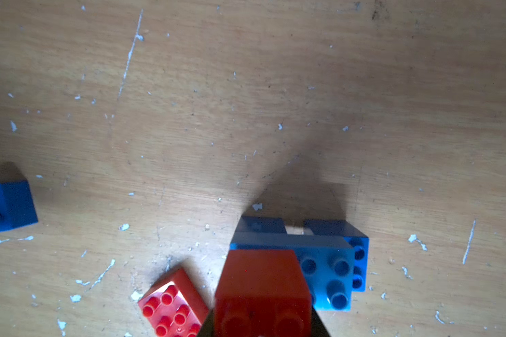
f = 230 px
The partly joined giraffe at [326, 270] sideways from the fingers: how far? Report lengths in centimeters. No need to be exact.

right 4

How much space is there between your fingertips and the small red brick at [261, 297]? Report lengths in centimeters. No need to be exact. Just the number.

3

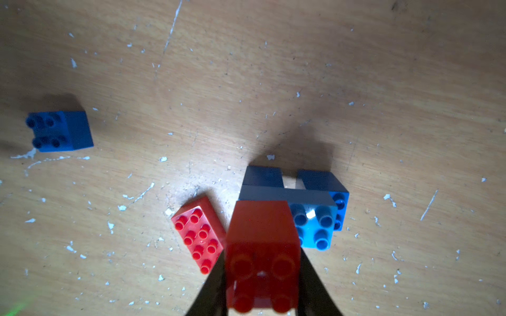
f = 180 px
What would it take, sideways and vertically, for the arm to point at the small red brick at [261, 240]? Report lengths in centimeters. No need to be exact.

right 0 and up 3

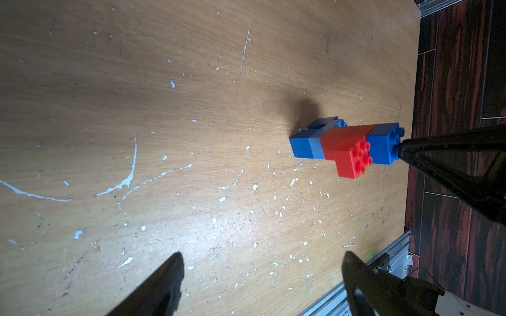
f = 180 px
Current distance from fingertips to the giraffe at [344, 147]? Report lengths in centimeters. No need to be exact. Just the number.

14

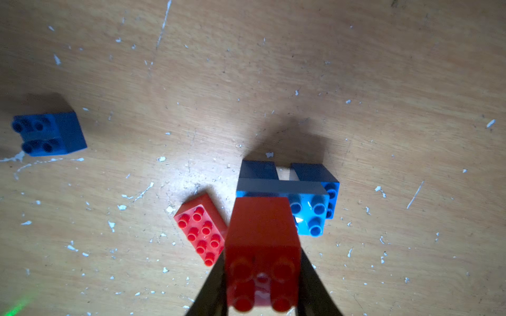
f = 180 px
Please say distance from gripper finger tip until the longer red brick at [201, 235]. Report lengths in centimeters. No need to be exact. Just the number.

10

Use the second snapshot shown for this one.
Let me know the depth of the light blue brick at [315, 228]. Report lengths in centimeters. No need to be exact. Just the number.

11

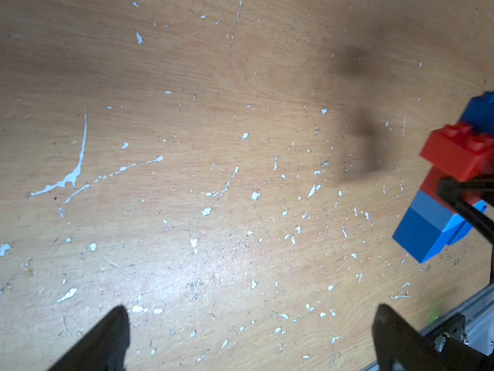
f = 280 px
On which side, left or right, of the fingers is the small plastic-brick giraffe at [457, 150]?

right

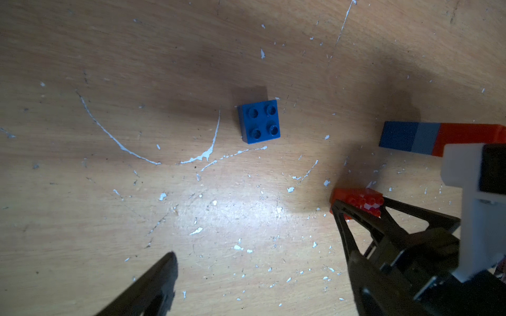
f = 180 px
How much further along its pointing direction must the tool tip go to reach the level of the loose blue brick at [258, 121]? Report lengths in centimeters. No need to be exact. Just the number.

9

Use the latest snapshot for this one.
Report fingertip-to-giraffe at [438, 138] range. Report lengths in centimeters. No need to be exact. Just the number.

21

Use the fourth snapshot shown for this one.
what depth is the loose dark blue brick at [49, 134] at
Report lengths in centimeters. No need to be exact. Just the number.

14

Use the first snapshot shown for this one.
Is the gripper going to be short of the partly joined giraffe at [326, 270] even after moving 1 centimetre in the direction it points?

yes

